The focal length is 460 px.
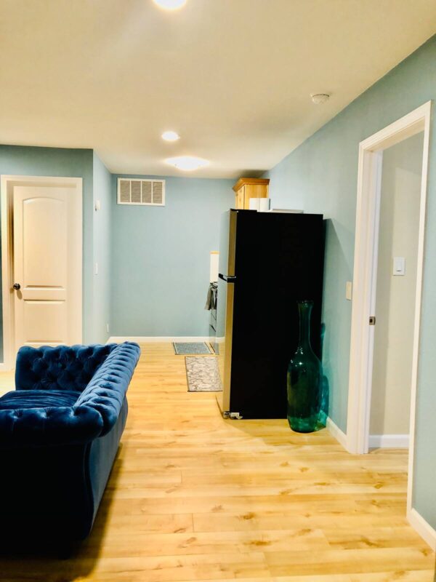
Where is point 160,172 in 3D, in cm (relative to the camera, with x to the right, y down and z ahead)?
(-77, -160, 620)

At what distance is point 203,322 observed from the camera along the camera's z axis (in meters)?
6.72

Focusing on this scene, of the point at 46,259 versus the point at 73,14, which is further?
the point at 46,259

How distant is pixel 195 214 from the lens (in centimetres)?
660

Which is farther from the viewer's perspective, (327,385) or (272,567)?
(327,385)

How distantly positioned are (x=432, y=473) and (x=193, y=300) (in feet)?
15.8

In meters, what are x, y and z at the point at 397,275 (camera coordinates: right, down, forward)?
(1.21, -0.11, 3.11)

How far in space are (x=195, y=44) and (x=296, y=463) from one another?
8.18 feet

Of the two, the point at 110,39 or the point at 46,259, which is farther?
the point at 46,259

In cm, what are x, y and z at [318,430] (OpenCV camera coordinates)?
(77, 106, 350)

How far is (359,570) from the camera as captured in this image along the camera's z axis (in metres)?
1.93

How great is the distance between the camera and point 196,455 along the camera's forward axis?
9.91ft

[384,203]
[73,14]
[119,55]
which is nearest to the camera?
[73,14]

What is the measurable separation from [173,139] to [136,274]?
8.84 feet

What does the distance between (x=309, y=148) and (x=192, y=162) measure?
64.6 inches

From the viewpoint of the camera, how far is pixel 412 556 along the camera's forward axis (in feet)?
6.64

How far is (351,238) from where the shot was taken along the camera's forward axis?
3160mm

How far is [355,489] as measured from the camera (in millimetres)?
2613

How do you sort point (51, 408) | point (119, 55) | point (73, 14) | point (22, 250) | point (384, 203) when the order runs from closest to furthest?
point (51, 408)
point (73, 14)
point (119, 55)
point (384, 203)
point (22, 250)

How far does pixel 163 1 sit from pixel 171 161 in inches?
139

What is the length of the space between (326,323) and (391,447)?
0.99 metres

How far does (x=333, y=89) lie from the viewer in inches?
115

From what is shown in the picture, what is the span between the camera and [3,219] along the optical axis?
16.0ft
